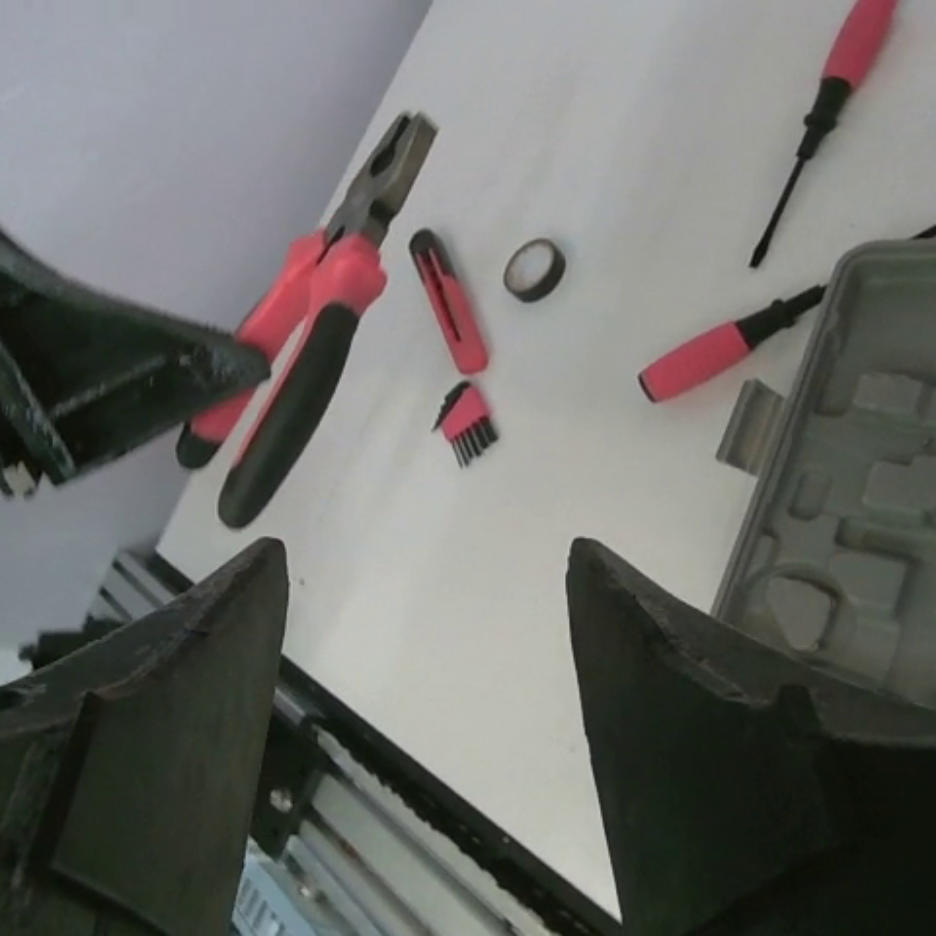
If a sensor reports each object's distance from the lens in meters, which reading would be lower, the screwdriver near x=864, y=30 or the pliers near x=332, y=277?

The pliers

For someone facing the camera, would it be right to tell them the screwdriver near x=864, y=30 is on their right compared to the pliers near x=332, y=277?

No

Which piece, right or left, would the screwdriver near x=864, y=30 land in if the picture were sliced top to bottom at a point between the screwdriver near x=864, y=30 and the pliers near x=332, y=277?

Right

A robot reported the screwdriver near x=864, y=30 as the less distant object compared with the pliers near x=332, y=277. Was that report accurate?

No

